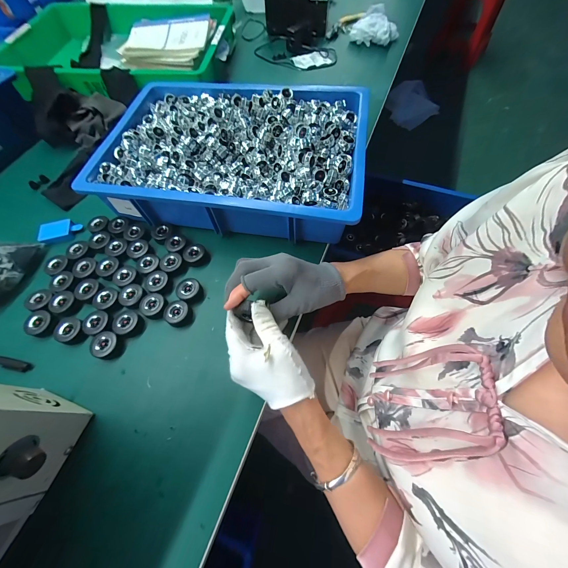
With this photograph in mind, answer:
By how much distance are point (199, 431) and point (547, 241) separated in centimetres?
40.2

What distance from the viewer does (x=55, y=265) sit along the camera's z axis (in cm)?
43.5

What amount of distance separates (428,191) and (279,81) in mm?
517

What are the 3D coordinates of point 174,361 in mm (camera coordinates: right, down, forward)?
(-154, 109, 371)

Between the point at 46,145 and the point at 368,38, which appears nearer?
the point at 46,145

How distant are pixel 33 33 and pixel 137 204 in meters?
0.750

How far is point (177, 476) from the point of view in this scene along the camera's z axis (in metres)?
0.310

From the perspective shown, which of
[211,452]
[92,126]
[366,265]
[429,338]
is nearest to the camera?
[429,338]

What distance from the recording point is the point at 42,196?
1.712 ft

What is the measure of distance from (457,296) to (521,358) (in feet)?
0.309

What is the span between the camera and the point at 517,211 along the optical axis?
0.223 metres

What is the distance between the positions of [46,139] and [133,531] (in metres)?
0.739

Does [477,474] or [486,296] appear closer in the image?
[477,474]

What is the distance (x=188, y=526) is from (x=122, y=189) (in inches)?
17.47

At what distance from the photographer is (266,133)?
455mm

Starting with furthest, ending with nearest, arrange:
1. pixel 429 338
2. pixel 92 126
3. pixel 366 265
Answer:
pixel 92 126 > pixel 366 265 > pixel 429 338

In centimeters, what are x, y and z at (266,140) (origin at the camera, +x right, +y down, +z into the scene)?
(-3.0, -25.2, 46.4)

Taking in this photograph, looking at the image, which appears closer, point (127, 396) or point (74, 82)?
point (127, 396)

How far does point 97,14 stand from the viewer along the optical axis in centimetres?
73.7

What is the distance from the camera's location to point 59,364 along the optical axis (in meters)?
0.375

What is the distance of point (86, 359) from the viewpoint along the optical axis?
0.378 meters

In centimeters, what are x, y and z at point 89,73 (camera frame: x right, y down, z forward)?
(-43.2, -46.6, 58.6)

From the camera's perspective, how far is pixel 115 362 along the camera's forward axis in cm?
37.4
